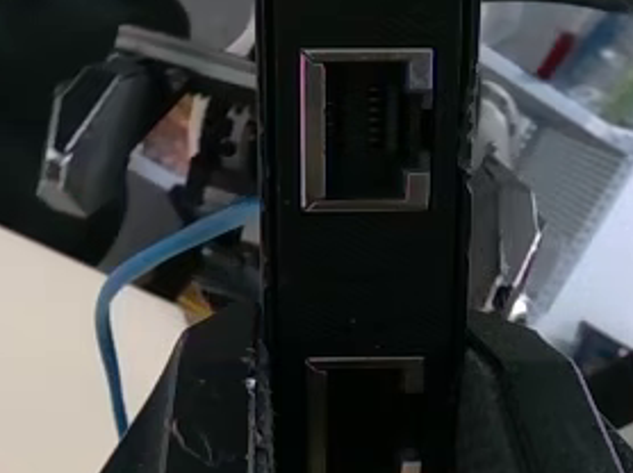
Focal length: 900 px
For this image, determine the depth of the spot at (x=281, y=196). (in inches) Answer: 3.5 in
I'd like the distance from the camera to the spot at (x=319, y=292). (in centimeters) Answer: 9.0 cm
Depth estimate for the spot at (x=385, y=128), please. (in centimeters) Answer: 9.0 cm
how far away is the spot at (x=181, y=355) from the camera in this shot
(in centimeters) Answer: 8.5 cm
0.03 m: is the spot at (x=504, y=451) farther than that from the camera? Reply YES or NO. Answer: YES
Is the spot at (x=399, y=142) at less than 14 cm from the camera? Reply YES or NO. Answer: YES
